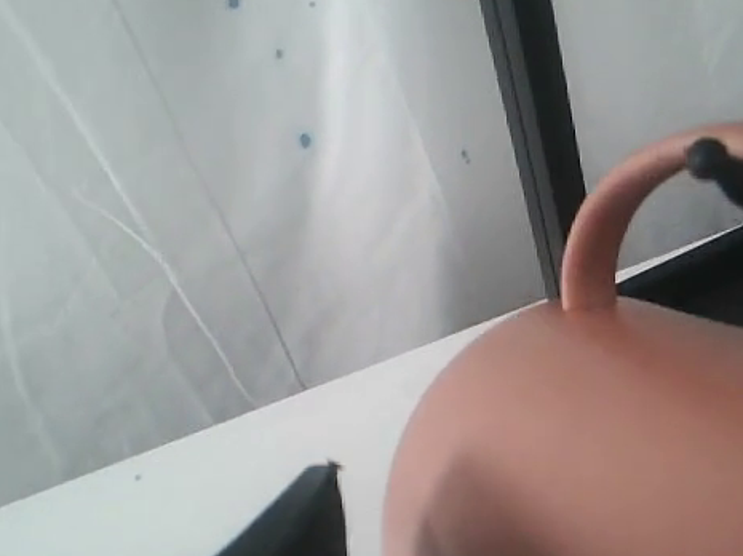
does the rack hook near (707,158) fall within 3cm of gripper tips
no
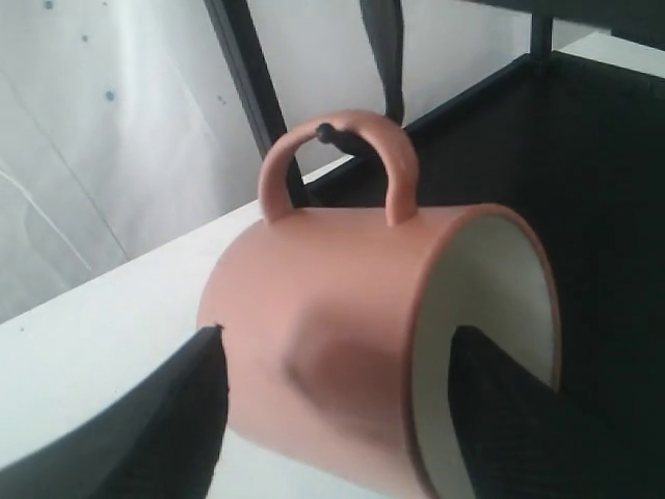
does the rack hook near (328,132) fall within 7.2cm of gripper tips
yes
